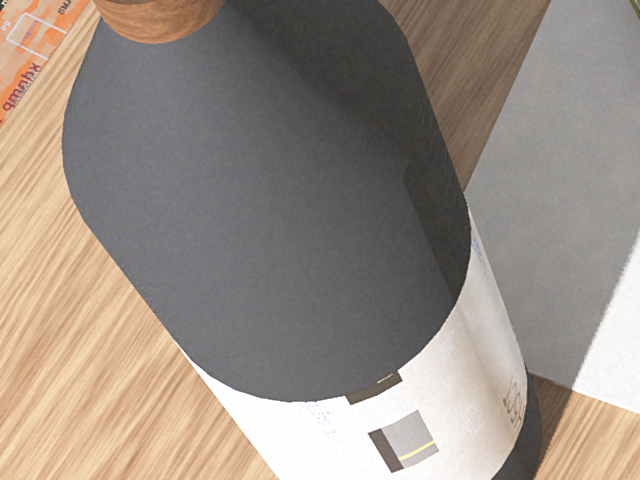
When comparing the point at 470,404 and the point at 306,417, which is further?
the point at 470,404

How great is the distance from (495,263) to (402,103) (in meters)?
0.25

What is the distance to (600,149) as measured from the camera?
0.73 m

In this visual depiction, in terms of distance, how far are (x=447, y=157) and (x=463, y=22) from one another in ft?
0.81

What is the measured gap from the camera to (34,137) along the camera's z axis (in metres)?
0.79

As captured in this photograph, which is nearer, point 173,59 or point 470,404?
point 173,59

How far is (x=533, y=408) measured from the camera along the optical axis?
0.68 meters

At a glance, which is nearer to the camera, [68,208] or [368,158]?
[368,158]

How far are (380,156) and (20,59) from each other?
145.0 centimetres

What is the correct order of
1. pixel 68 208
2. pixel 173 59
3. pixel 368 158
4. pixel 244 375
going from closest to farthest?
pixel 173 59 < pixel 368 158 < pixel 244 375 < pixel 68 208

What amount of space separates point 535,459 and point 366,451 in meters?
0.12

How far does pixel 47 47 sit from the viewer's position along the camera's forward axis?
1890 millimetres

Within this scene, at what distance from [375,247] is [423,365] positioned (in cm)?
7.4

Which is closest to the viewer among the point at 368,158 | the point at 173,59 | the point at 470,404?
the point at 173,59

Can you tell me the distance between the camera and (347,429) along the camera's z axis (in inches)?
22.39

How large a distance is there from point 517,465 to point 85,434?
0.16m

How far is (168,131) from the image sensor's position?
0.46 meters

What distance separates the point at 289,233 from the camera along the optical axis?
47.2 centimetres

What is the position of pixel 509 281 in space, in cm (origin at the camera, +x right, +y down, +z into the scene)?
(6.5, 1.4, 71.9)

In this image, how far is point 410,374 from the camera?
1.814ft

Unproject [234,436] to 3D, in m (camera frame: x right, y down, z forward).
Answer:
(-0.029, 0.067, 0.721)

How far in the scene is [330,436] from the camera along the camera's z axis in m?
0.57

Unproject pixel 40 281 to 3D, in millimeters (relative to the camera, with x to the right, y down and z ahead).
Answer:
(-101, 15, 762)
